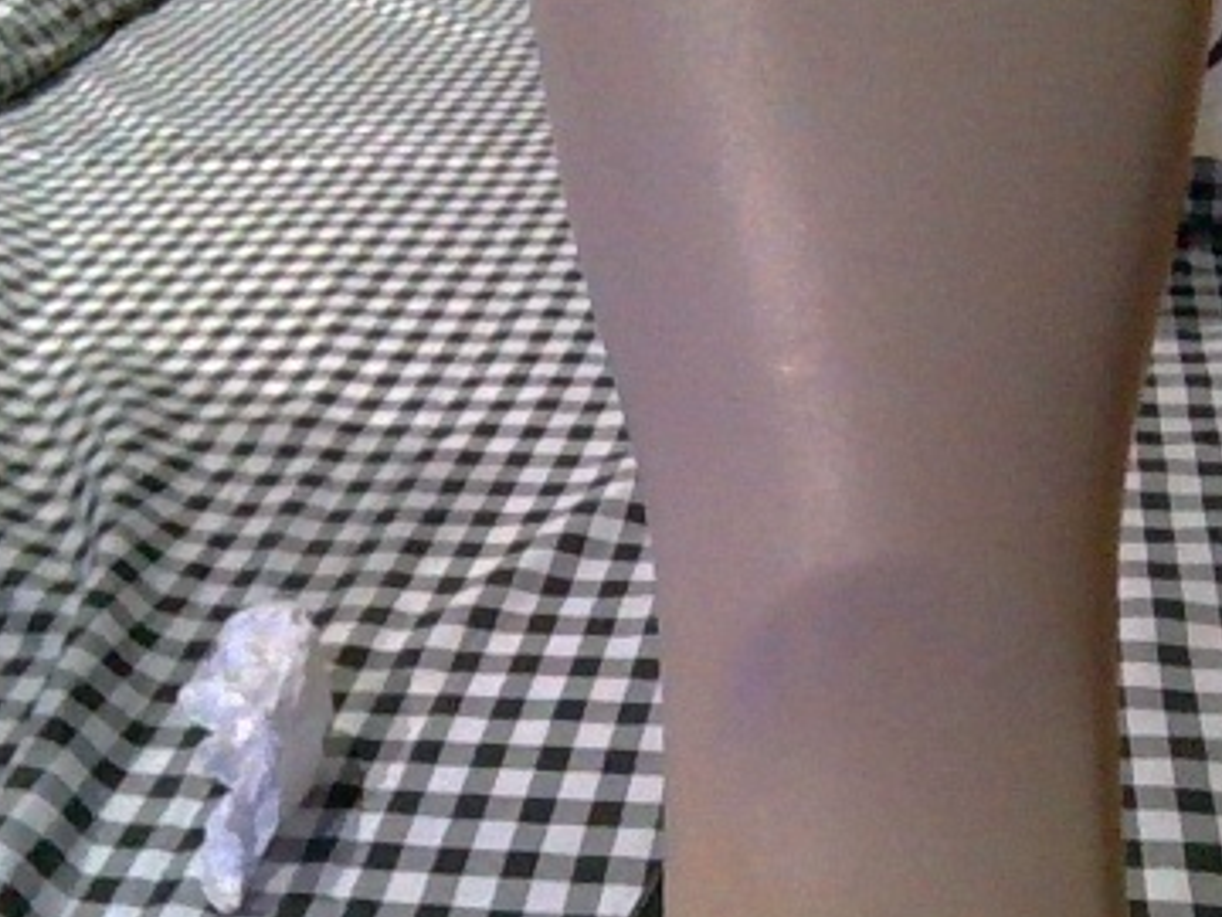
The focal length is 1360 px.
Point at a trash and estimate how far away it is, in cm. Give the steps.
Location: (256, 697)
Edges: (203, 761), (321, 750)
Span in pixels = √((321 - 203)² + (761 - 750)²) = 119 px
Actual span ≈ 3.5 cm
Distance = focal length · actual span / span in pixels = 1360 · 3.5 / 119 = 40.0 cm
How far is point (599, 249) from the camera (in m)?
0.078
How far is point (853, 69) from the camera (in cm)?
6.8
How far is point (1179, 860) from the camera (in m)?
0.385
